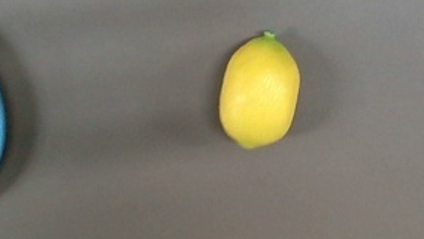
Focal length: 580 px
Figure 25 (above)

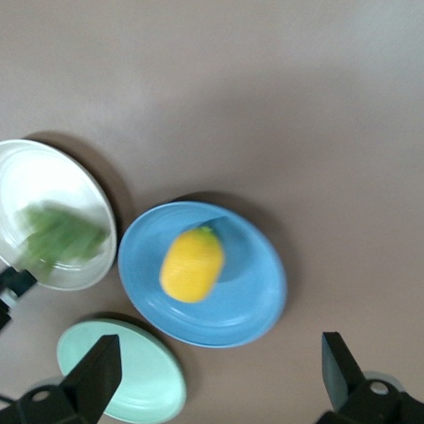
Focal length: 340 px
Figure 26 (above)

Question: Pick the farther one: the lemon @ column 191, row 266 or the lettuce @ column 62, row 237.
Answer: The lettuce

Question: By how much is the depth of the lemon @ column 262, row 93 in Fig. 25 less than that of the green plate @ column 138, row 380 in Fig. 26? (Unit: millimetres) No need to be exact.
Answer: 73 mm

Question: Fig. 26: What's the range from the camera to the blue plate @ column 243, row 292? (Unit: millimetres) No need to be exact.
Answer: 411 mm

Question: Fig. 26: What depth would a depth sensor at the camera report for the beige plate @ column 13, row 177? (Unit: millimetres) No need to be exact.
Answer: 422 mm

